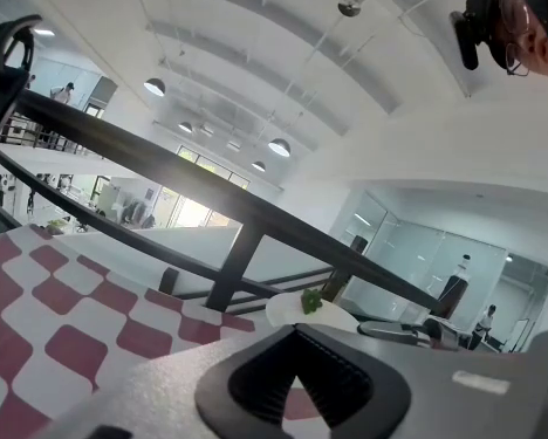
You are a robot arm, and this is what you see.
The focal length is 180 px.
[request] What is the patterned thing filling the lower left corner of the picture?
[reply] It is a red and white checkered tablecloth.
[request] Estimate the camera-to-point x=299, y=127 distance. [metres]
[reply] 5.28
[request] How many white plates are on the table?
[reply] Just one
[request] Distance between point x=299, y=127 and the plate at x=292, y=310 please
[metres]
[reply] 5.91
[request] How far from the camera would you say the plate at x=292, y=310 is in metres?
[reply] 0.26
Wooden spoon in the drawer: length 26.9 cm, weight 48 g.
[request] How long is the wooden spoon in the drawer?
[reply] 26.9 cm
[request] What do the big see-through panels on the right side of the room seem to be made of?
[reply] Glass
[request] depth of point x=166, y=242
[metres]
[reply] 1.82
